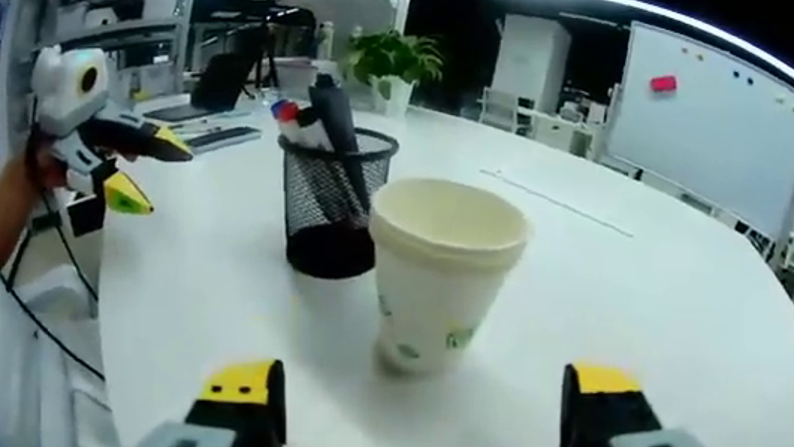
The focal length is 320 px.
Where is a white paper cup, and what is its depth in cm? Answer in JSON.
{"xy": [461, 274], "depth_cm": 11.9}
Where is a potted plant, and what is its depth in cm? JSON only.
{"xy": [388, 62], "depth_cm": 92.8}
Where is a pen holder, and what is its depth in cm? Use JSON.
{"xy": [328, 186], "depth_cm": 19.7}
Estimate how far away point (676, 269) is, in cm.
33.4
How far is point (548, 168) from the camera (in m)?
0.707
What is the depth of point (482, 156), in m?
0.676
